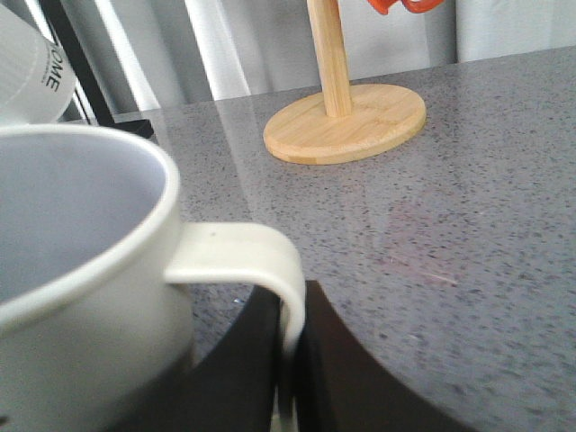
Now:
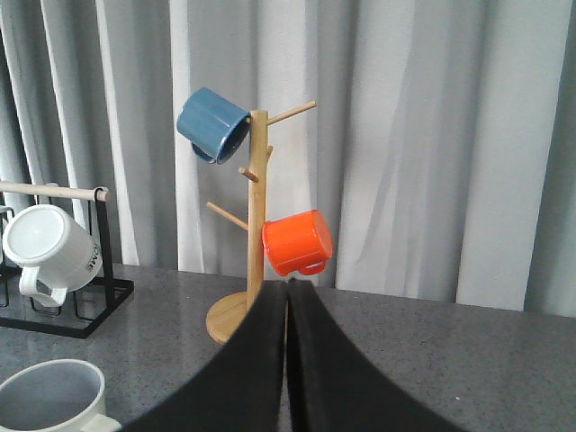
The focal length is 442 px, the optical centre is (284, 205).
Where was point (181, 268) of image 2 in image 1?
[218, 98]
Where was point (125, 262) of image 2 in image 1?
[142, 109]
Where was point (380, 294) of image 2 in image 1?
[543, 50]
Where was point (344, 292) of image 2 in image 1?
[477, 62]
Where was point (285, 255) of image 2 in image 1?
out of view
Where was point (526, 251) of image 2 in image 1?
out of view
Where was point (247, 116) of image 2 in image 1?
out of view
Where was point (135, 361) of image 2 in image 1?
hidden
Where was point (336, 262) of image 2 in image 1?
[456, 18]
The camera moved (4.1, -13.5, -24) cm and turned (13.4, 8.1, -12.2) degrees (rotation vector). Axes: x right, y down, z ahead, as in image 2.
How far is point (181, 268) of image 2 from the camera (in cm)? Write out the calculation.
Same point in image 1: (218, 98)
Lens distortion: small
Corrected for the turn = (218, 98) rotated by (-13.4, -8.1, 12.2) degrees = (169, 183)
Shift in y = 183 - 268 = -85 px
Pixels from centre = 183 - 205 = -22 px
Depth = (focal length * move down - pixels from centre * move ahead) / shift = (442 * (-13.5) - (-22) * (-24)) / (-85) = (-5967 - 528) / (-85) = -6495 / (-85) = 76.4 cm
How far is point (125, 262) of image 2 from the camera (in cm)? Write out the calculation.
Same point in image 1: (142, 109)
Lens distortion: small
Corrected for the turn = (142, 109) rotated by (-13.4, -8.1, 12.2) degrees = (89, 176)
Shift in y = 176 - 262 = -86 px
Pixels from centre = 176 - 205 = -29 px
Depth = (focal length * move down - pixels from centre * move ahead) / shift = (442 * (-13.5) - (-29) * (-24)) / (-86) = (-5967 - 696) / (-86) = -6663 / (-86) = 77.5 cm
